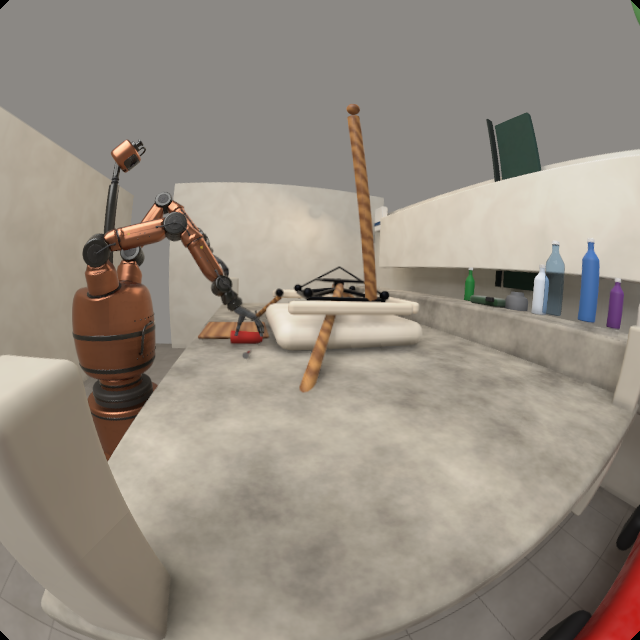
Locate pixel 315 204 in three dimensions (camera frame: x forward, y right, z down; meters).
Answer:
(3.549, -0.063, -1.627)

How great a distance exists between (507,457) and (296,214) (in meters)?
3.646

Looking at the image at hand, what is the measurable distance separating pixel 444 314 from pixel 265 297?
2.613 meters

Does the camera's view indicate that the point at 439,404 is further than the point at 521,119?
No

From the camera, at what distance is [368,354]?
993 mm

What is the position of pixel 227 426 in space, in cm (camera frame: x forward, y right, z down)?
(46.8, -17.8, 20.4)

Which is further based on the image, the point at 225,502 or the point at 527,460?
the point at 527,460

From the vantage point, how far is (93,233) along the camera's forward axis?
6.758 ft

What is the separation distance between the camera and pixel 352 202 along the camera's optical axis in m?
3.677

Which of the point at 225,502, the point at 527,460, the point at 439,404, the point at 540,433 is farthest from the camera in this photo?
the point at 439,404

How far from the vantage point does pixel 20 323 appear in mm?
1061

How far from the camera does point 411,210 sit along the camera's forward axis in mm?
2361

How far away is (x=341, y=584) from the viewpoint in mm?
174

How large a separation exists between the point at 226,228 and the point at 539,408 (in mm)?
3637

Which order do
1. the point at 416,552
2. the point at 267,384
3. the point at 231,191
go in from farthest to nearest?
1. the point at 231,191
2. the point at 267,384
3. the point at 416,552

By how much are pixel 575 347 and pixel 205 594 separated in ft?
3.909

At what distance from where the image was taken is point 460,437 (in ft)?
1.436

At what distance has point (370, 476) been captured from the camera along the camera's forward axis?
351 mm

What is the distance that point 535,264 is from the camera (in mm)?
1154

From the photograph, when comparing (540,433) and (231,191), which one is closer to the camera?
(540,433)

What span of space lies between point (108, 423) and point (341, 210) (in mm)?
3681

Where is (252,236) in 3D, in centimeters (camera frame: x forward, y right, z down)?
(341.3, -90.6, -112.1)

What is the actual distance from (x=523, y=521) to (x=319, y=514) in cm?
27.9
